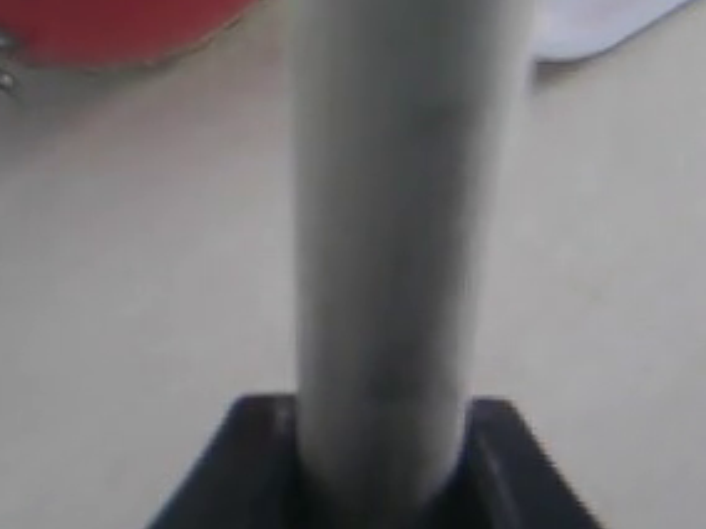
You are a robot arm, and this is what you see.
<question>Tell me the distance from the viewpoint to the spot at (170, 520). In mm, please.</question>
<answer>93 mm.</answer>
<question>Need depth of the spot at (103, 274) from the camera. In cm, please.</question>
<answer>31.9 cm.</answer>
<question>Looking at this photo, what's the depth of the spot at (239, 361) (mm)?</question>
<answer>315 mm.</answer>
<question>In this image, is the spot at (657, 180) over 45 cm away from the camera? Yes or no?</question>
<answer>No.</answer>
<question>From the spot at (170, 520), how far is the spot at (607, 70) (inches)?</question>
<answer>10.3 in.</answer>
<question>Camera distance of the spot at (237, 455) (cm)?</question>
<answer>10.2 cm.</answer>
